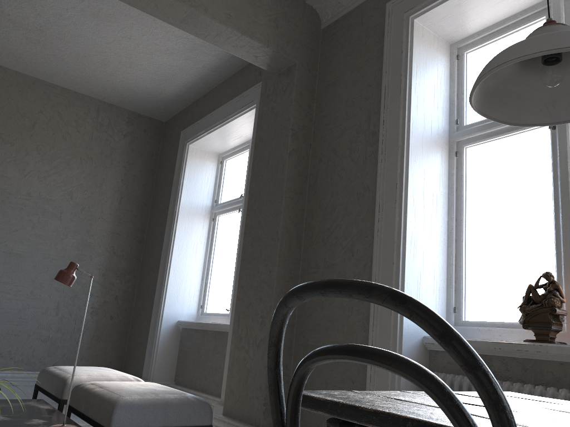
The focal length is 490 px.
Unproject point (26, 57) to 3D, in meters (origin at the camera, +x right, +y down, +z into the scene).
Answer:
(-2.78, -1.55, 4.90)

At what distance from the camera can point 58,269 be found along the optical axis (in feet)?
17.0

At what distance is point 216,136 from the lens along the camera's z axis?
5.06 metres

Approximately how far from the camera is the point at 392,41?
10.1 feet

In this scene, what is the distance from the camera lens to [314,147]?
3.52 m

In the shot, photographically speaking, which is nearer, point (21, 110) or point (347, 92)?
point (347, 92)

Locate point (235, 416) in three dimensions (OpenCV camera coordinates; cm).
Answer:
(-46, 132, 320)

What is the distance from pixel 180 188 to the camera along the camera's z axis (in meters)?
5.24

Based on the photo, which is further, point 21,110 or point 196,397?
point 21,110

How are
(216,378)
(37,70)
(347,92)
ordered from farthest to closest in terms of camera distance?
(37,70) → (216,378) → (347,92)

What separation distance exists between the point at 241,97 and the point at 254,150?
3.21 ft

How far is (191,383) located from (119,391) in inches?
78.4

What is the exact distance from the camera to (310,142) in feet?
11.7

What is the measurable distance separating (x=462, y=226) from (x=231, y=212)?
2.86m

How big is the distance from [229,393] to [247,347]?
353 millimetres

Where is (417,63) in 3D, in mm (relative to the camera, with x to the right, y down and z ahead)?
(663, -896, 2946)

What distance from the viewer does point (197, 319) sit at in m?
5.12

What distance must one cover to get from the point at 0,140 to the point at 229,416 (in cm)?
376

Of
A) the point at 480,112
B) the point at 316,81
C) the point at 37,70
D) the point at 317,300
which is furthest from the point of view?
the point at 37,70

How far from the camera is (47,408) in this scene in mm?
2997

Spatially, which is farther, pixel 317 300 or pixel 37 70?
pixel 37 70

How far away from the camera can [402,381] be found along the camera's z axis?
8.14 ft

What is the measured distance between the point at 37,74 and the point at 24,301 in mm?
2376
